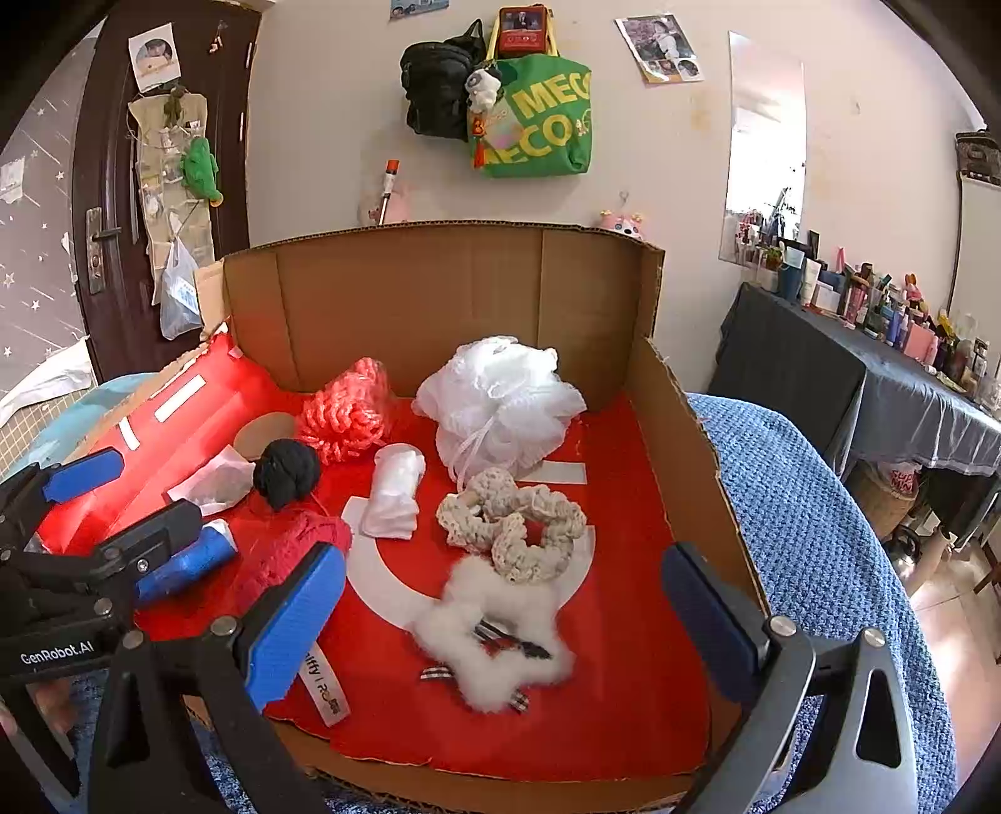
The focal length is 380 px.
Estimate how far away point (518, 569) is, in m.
0.156
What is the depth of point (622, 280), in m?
0.236
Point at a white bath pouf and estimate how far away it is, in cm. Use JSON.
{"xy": [501, 401], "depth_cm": 21.1}
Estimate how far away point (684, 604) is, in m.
0.088
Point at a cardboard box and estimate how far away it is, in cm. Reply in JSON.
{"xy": [438, 301], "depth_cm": 26.1}
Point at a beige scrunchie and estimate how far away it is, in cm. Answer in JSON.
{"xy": [513, 523], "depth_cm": 16.6}
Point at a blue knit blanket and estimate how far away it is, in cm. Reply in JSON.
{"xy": [814, 533], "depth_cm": 18.5}
